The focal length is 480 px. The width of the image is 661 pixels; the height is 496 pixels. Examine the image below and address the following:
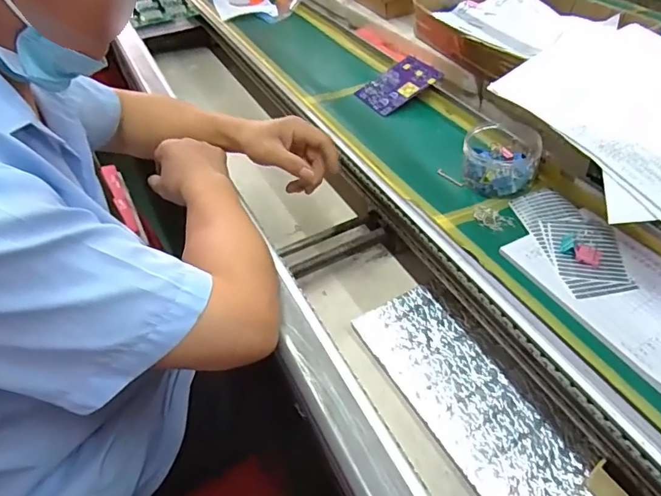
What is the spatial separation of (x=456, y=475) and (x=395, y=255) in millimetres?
314

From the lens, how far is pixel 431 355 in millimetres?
565

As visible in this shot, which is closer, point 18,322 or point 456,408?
point 18,322

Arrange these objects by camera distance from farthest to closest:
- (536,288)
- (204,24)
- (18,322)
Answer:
(204,24) > (536,288) > (18,322)

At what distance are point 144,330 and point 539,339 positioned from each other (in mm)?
352

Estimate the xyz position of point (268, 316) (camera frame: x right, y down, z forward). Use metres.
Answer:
(-0.058, 0.065, 0.461)

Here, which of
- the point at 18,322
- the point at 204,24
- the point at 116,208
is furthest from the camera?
the point at 204,24

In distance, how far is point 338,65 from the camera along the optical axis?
1149 mm

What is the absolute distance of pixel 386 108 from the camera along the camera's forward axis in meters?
0.773

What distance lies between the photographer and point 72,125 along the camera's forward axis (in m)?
0.511

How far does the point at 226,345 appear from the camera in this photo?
44.3 centimetres

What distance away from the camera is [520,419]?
49.5 centimetres

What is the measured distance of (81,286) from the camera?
348mm

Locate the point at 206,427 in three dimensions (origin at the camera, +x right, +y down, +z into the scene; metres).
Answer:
(-0.172, 0.252, 0.689)

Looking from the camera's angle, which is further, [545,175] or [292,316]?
[545,175]

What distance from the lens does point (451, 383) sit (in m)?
0.535

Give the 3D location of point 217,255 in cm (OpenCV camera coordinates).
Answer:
(-10.7, 0.7, 46.7)

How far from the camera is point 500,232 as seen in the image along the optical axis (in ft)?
1.801

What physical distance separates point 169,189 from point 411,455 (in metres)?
0.424

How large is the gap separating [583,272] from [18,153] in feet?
1.688

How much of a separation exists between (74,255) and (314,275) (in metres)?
0.366

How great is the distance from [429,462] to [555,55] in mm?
534

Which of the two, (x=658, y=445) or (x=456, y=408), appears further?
(x=456, y=408)
